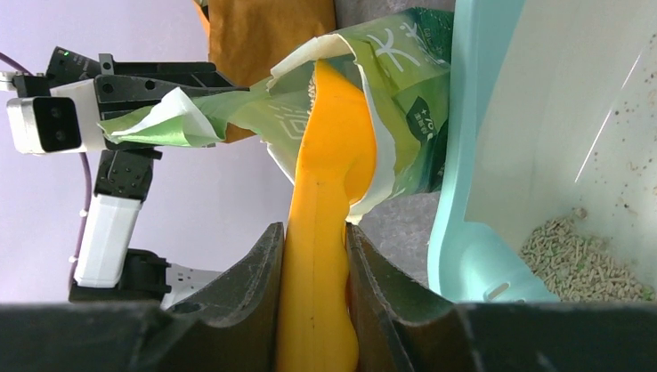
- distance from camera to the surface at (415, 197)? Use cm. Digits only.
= 50.7
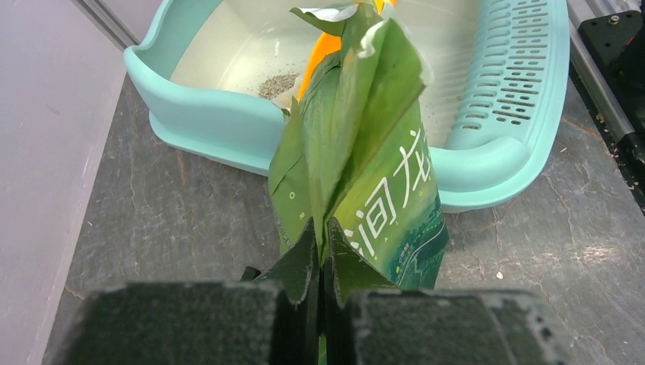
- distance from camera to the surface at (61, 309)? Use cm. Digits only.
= 43.3
